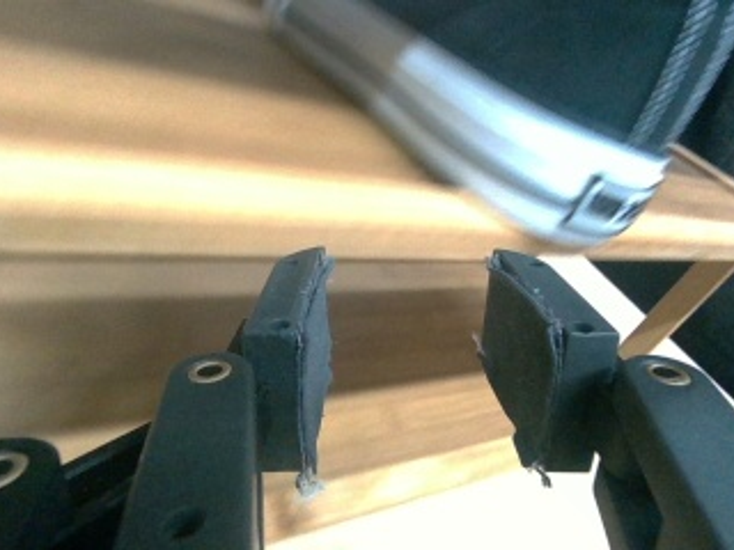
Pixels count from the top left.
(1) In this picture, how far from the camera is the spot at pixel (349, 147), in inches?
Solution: Roughly 5.9 inches
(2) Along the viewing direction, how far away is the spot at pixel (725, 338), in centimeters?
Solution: Roughly 112.9 centimeters
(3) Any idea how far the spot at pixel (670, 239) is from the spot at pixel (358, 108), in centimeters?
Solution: Roughly 13.1 centimeters
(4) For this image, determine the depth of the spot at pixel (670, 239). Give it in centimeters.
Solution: Roughly 19.4 centimeters
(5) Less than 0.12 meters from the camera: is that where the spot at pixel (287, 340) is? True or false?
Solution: True
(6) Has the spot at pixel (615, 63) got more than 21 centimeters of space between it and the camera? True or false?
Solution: False
